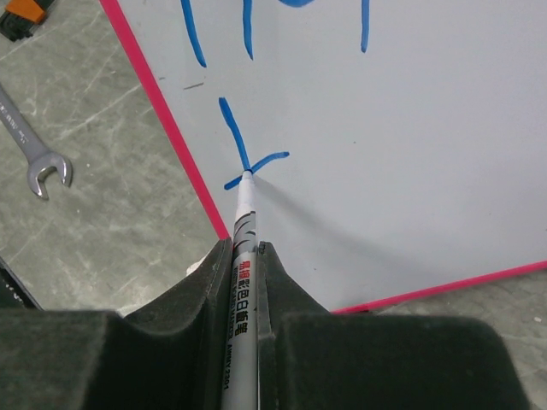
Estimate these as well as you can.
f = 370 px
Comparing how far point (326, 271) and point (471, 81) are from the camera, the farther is point (326, 271).
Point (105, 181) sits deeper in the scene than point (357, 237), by 12.0 cm.
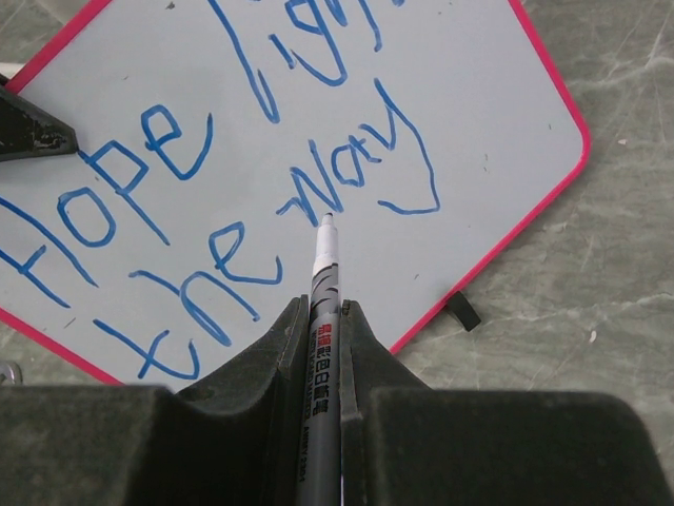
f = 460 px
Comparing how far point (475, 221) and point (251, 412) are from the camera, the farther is point (475, 221).
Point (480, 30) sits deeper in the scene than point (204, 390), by 20.2 cm.
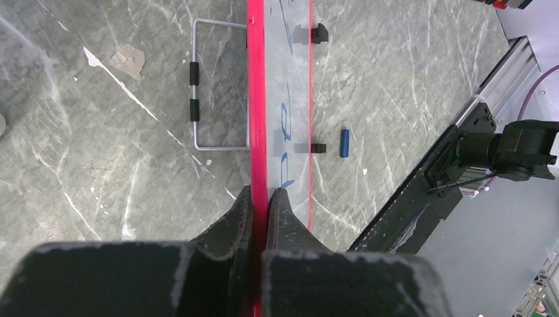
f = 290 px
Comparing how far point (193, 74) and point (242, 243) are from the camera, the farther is point (193, 74).
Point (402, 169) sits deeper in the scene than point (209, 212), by 12.6 cm.
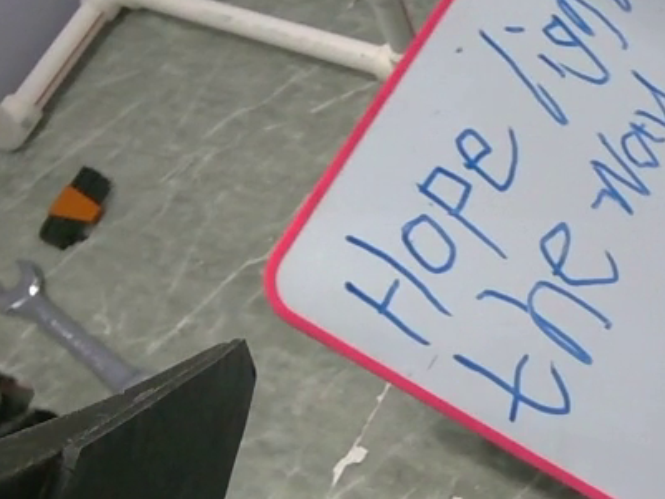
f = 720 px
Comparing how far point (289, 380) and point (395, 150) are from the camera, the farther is point (289, 380).
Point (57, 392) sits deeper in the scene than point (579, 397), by 24.6 cm.
